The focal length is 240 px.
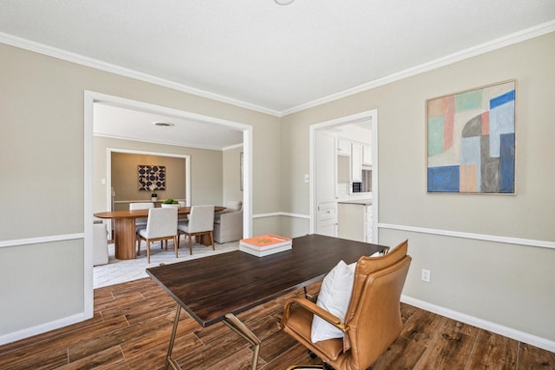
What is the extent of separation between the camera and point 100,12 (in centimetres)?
161

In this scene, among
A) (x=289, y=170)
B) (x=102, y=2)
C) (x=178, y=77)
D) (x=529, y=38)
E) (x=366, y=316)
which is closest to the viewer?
(x=366, y=316)

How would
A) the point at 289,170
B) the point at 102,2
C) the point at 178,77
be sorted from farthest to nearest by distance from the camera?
the point at 289,170
the point at 178,77
the point at 102,2

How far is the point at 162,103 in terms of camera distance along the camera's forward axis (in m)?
2.64

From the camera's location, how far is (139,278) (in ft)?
10.1

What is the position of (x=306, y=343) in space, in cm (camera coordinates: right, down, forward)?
(15, 83, 125)

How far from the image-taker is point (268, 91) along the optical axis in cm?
307

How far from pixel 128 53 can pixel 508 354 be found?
3.88 meters

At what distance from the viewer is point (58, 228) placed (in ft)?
6.50

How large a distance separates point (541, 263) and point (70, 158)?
3.96 meters

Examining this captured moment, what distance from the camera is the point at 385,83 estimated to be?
274 centimetres

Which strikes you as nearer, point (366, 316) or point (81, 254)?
point (366, 316)

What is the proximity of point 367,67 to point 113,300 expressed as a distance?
3606mm

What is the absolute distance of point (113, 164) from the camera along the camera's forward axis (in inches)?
268

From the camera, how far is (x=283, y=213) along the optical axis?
12.7 ft

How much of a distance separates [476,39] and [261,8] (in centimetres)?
179

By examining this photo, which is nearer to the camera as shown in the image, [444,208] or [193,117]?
[444,208]

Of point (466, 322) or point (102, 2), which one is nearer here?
point (102, 2)

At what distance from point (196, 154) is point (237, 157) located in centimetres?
122

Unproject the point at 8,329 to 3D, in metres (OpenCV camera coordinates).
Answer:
(-2.13, 1.15, 1.75)

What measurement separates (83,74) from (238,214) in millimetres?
3647

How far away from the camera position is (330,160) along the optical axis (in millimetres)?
3908

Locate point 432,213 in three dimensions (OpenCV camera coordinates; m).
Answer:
(1.51, 0.28, 2.42)
